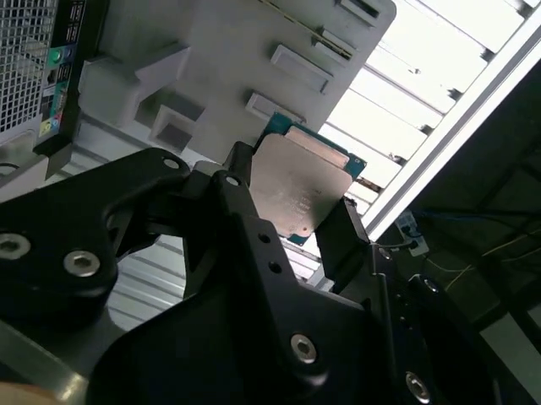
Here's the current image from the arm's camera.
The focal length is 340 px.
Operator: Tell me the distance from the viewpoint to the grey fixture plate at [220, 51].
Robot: 299 mm
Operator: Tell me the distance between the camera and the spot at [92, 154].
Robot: 365 mm
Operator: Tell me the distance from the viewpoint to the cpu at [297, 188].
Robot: 143 mm
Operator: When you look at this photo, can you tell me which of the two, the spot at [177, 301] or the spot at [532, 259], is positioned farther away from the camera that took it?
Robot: The spot at [532, 259]
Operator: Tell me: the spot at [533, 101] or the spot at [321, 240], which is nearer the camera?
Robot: The spot at [321, 240]
